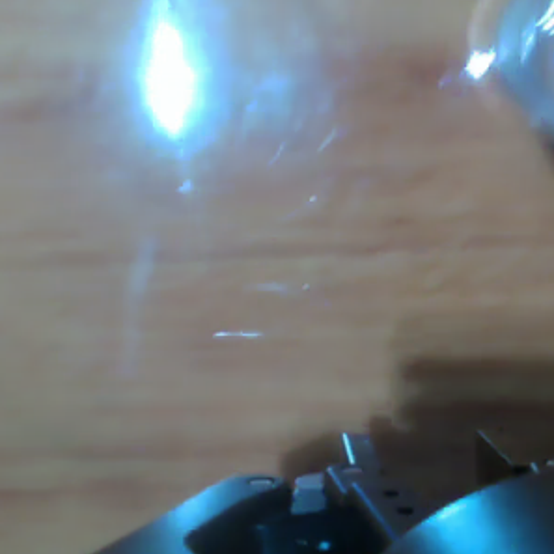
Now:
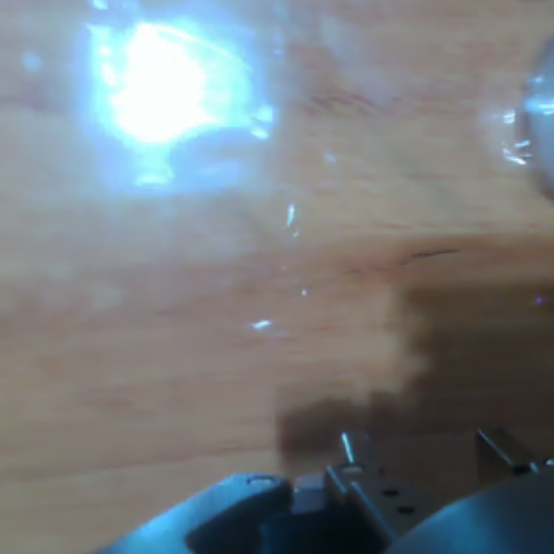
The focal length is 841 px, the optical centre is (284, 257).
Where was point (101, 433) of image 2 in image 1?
[152, 226]
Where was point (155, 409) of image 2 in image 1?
[208, 205]
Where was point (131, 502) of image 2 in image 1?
[178, 299]
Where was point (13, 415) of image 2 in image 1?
[67, 201]
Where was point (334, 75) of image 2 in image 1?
out of view
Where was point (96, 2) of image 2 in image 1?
out of view
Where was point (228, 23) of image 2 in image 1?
out of view
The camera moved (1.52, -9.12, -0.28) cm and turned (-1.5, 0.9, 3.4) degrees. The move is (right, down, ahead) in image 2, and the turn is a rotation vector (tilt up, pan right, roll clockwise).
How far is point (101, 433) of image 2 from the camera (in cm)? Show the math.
In image 1: (152, 226)
Lens distortion: small
With the camera's turn undone = (152, 226) rotated by (1.5, -0.9, -3.4) degrees = (136, 212)
Parallax in y = 212 − 433 = -221 px
Pixels from centre = 212 − 257 = -45 px
Depth = (focal length × move down − pixels from centre × move ahead) / parallax = (841 × (-9.12) − (-45) × (-0.28)) / (-221) = (-7669.92 − 12.6) / (-221) = -7682.52 / (-221) = 34.8 cm
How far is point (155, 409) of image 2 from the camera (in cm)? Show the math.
In image 1: (208, 205)
Lens distortion: small
With the camera's turn undone = (208, 205) rotated by (1.5, -0.9, -3.4) degrees = (191, 188)
Parallax in y = 188 − 409 = -221 px
Pixels from centre = 188 − 257 = -69 px
Depth = (focal length × move down − pixels from centre × move ahead) / parallax = (841 × (-9.12) − (-69) × (-0.28)) / (-221) = (-7669.92 − 19.32) / (-221) = -7689.24 / (-221) = 34.8 cm
